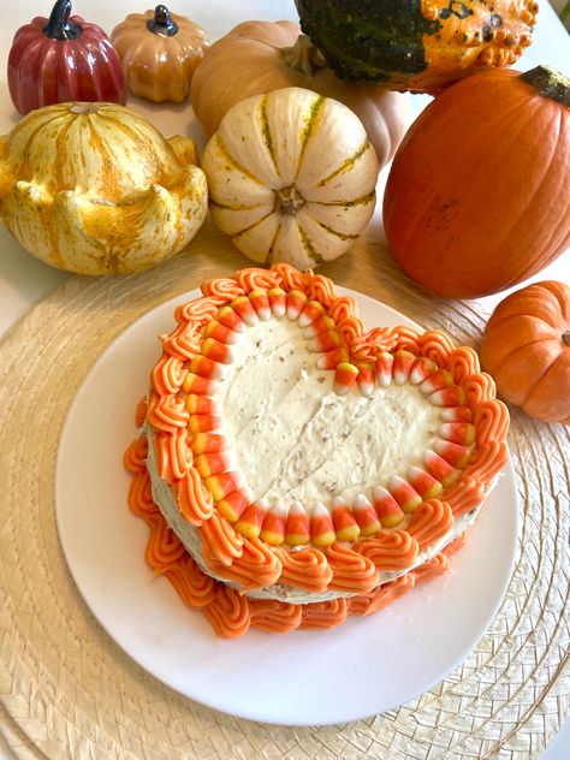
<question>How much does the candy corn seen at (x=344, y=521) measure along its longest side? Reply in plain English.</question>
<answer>The estimate for the length of the candy corn seen at (x=344, y=521) is 2.3 cm.</answer>
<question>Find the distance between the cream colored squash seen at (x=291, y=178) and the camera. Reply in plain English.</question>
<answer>The z-distance from the camera to the cream colored squash seen at (x=291, y=178) is 59.4 cm.</answer>
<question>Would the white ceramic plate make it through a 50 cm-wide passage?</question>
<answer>yes</answer>
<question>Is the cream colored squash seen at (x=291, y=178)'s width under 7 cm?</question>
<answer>no</answer>
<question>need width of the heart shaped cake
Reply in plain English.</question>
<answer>The true width of the heart shaped cake is 19.2 cm.</answer>
